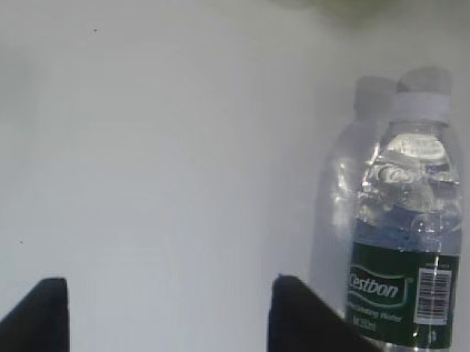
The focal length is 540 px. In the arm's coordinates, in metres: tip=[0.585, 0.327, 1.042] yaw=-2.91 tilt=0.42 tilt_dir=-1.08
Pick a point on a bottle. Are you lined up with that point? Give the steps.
Bottle: pixel (403, 273)
Spot straight below the gripper: (206, 233)
Gap right in the picture ≈ 0.113 m
Gap up in the picture ≈ -0.016 m
Picture right, in the arm's axes = (cos(yaw), sin(yaw)) = (cos(-2.91), sin(-2.91)) = (-0.973, -0.230)
Picture up, in the arm's axes = (-sin(yaw), cos(yaw)) = (0.230, -0.973)
Move = gap right × picture right + gap up × picture up = 0.113 × (-0.973, -0.230) + (-0.016) × (0.230, -0.973) = (-0.114, -0.010) m
Goal = tip + move = (0.585, 0.327) + (-0.114, -0.010) = (0.471, 0.317) m
Length of the move = √((-0.114)² + (-0.010)²) = 0.114 m
Lined up (within 0.02 m)? 0.114 ≥ 0.02, so no
